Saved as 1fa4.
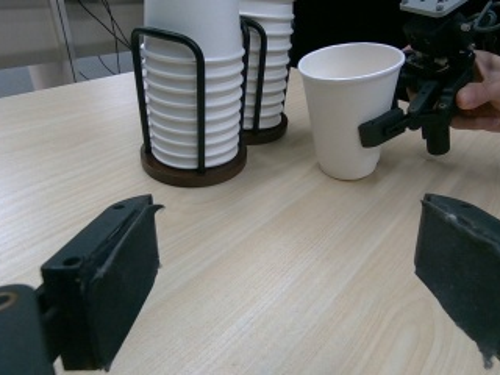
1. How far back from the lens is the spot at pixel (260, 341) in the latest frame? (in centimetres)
Estimated at 19.3 cm.
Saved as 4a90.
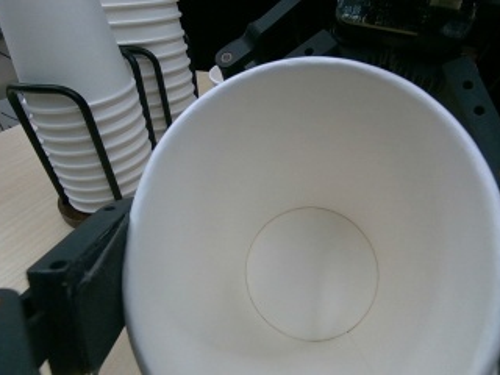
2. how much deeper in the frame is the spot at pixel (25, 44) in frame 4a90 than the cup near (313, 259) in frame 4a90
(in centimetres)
Approximately 11.8 cm.
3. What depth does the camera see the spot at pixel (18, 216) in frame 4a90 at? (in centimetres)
Maybe 33.0 cm.
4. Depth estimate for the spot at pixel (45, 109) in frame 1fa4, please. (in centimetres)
Approximately 42.0 cm.
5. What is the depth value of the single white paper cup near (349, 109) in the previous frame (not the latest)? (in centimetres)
Somewhere near 28.4 cm.
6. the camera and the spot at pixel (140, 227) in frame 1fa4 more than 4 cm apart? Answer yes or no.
Yes.
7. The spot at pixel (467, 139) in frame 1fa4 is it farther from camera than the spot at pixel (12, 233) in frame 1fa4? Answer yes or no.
Yes.
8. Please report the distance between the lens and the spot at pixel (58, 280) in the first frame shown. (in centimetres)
Around 6.4 cm.
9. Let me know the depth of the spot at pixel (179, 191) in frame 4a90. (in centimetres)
Around 8.7 cm.
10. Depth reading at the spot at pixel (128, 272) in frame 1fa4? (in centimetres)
Depth: 8.0 cm.
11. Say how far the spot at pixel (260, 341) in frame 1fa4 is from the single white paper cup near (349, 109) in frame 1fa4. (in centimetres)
Around 19.5 cm, point to point.
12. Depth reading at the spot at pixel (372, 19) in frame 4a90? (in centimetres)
It's 12.4 cm away.
